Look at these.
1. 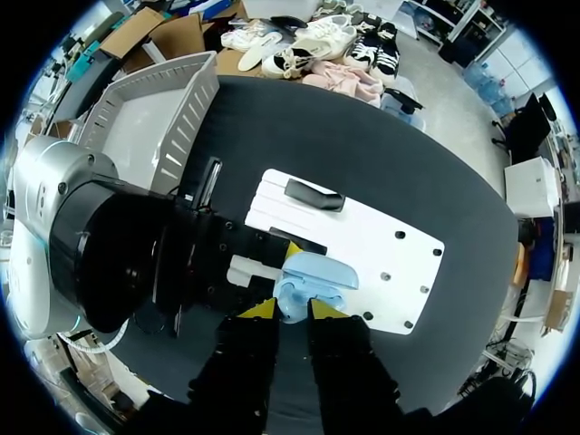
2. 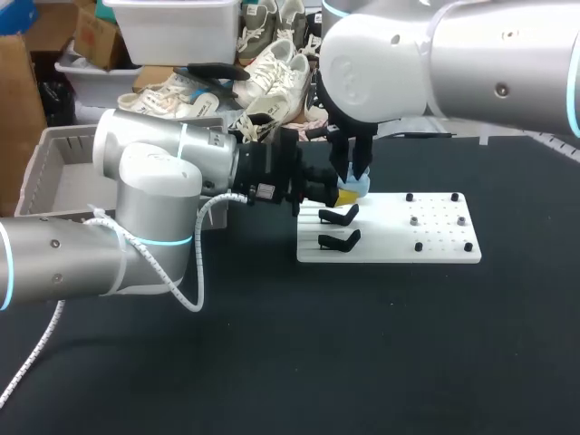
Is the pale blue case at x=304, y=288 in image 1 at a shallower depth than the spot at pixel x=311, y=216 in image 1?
Yes.

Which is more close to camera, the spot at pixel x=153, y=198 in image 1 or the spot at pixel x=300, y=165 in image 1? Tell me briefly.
Looks like the spot at pixel x=153, y=198 in image 1.

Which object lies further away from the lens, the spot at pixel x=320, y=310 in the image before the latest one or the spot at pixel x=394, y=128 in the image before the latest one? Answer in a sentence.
It would be the spot at pixel x=394, y=128 in the image before the latest one.

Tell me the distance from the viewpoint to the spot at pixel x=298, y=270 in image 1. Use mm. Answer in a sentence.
That's 105 mm.

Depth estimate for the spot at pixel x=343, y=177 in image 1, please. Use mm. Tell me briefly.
Roughly 249 mm.

